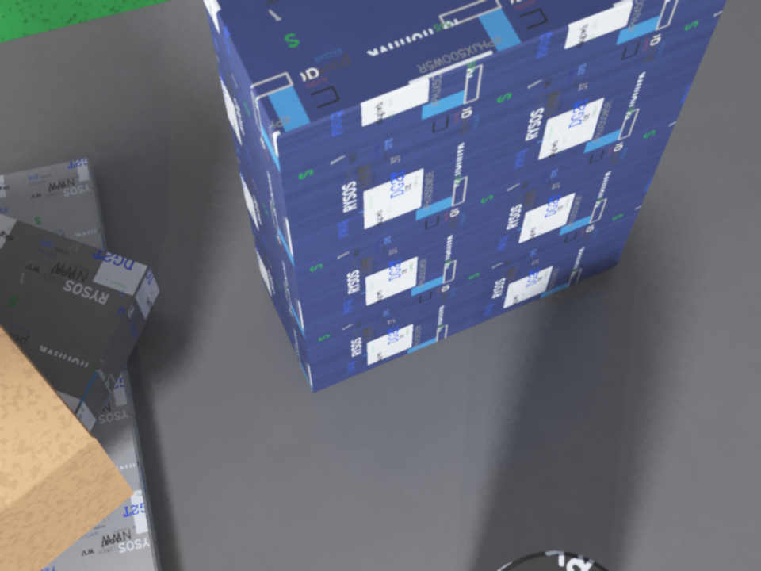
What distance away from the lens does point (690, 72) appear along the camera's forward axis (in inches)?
17.40

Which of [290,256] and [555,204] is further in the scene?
[555,204]

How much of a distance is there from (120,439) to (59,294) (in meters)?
0.07

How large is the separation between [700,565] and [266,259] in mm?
231

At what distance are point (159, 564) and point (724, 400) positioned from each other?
26.6cm

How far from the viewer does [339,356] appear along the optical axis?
1.778 feet

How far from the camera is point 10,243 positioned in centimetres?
55.2

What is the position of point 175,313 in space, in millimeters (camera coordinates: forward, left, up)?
(586, 98, -13)

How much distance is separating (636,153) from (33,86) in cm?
32.4

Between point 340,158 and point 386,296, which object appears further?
point 386,296

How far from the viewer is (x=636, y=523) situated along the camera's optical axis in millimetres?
545

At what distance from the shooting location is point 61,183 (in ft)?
1.96

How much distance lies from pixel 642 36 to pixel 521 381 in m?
0.21

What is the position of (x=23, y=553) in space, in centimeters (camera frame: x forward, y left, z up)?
(46.5, 13.5, -10.1)

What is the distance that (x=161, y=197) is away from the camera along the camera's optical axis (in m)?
0.61

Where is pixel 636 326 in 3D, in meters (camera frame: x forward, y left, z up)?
(0.584, -0.121, -0.019)

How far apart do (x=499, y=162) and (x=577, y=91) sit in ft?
0.13

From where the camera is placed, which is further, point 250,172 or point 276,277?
point 276,277

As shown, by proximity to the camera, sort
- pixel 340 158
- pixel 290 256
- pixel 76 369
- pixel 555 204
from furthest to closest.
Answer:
pixel 76 369, pixel 555 204, pixel 290 256, pixel 340 158

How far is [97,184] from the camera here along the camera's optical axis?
615 millimetres

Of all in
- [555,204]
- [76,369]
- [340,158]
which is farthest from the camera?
[76,369]

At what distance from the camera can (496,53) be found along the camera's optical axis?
0.37m

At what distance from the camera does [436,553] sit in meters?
0.54
